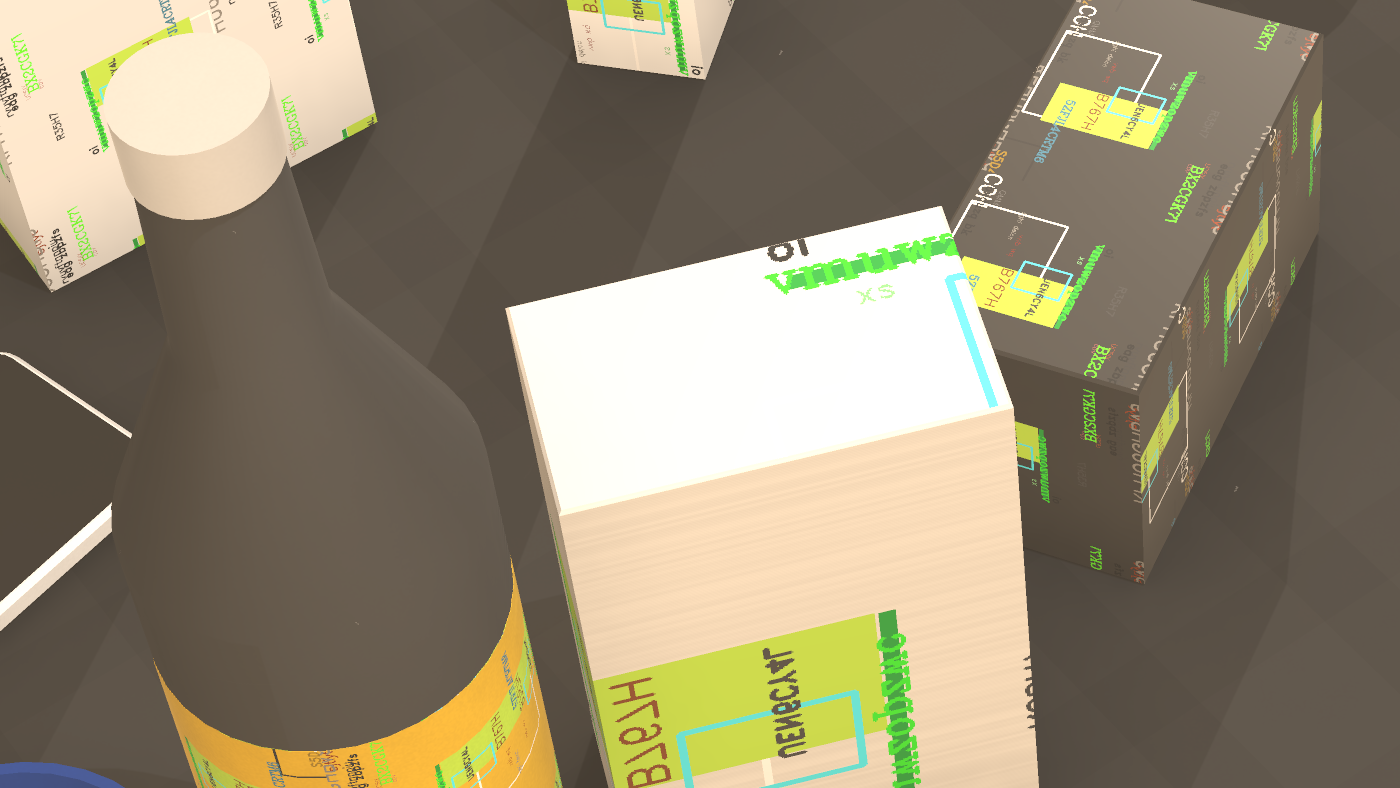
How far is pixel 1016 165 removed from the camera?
101.2 cm

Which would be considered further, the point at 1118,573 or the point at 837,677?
the point at 1118,573

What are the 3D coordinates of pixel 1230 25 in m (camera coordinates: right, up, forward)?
(0.132, 0.092, 1.034)

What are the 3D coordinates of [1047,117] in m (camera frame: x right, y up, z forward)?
(0.085, 0.068, 1.021)

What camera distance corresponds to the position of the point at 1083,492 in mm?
1002

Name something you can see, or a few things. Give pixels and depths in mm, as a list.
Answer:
- bottle [301, 482]: 786 mm

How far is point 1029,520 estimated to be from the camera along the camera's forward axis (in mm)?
1021

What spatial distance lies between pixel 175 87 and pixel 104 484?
1.113ft

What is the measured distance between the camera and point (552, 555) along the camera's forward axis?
1.045 metres

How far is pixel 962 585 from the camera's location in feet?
2.949

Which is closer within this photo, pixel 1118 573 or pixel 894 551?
pixel 894 551

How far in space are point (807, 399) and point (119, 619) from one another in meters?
0.255

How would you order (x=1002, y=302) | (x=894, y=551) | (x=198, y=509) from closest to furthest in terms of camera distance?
1. (x=198, y=509)
2. (x=894, y=551)
3. (x=1002, y=302)

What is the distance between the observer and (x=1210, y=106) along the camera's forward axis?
1.018 meters

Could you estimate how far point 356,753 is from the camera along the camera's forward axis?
0.831 metres

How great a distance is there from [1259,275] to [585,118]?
0.204 m

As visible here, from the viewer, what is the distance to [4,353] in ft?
3.594
